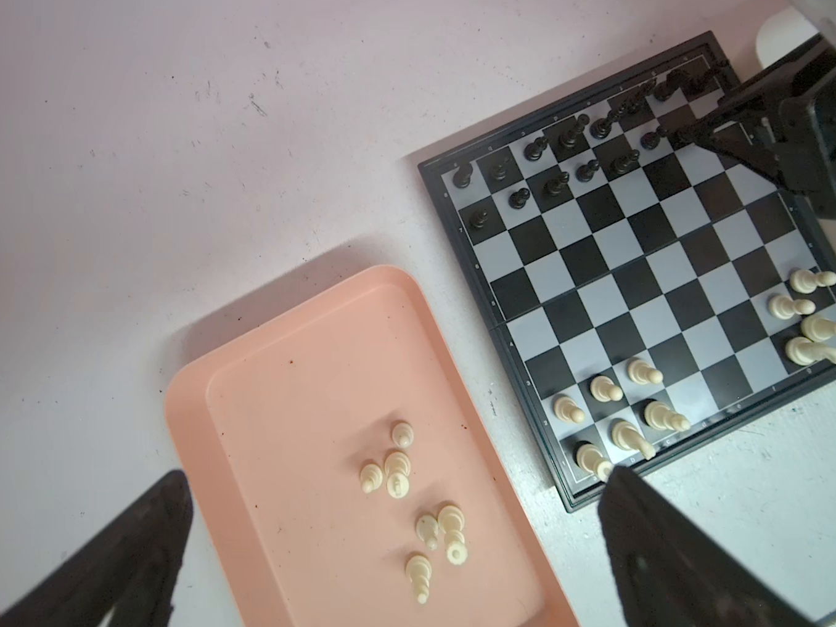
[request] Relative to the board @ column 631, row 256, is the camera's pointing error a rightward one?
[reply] no
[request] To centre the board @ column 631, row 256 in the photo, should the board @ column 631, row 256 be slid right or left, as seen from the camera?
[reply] left
